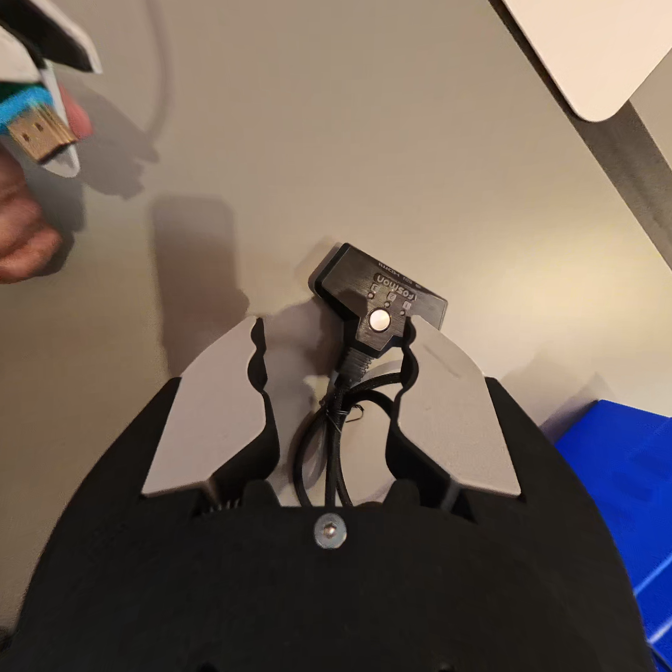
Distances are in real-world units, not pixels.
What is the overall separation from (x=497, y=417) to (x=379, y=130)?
0.654 ft

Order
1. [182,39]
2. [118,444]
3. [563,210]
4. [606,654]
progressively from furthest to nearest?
1. [563,210]
2. [182,39]
3. [118,444]
4. [606,654]

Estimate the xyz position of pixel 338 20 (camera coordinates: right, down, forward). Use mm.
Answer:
(2, -196, 175)

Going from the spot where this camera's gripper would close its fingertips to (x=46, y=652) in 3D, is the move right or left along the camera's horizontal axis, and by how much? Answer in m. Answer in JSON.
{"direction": "left", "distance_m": 0.040}

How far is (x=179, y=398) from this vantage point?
8.2 centimetres

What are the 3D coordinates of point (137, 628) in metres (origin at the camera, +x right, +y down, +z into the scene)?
(-0.028, 0.041, 0.040)

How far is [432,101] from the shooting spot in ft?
0.636

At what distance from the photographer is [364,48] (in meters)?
0.181

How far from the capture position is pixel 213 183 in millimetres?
180

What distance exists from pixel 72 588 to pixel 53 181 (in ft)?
0.705

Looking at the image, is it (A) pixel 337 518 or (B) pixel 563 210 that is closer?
(A) pixel 337 518

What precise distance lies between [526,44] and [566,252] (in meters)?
0.152

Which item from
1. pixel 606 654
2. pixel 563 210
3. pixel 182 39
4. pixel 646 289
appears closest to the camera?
pixel 606 654

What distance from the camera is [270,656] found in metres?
0.037

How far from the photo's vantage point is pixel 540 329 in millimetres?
244

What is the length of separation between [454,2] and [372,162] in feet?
0.368

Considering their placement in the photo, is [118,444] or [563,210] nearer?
[118,444]

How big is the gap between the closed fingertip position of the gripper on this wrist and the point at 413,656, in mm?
119

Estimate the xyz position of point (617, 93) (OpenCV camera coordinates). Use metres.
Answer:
(0.212, -0.183, 0.212)

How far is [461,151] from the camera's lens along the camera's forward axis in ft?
0.669

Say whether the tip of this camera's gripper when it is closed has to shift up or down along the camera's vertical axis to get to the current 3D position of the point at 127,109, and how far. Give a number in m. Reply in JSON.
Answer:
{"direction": "up", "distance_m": 0.124}

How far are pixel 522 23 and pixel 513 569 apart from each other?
30.4 centimetres

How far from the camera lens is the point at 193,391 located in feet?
0.279

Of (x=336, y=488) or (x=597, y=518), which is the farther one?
(x=336, y=488)

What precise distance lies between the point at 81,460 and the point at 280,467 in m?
0.138

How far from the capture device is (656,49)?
0.693ft

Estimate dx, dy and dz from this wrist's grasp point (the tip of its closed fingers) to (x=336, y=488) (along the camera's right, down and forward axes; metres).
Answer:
(0.001, 0.132, 0.083)
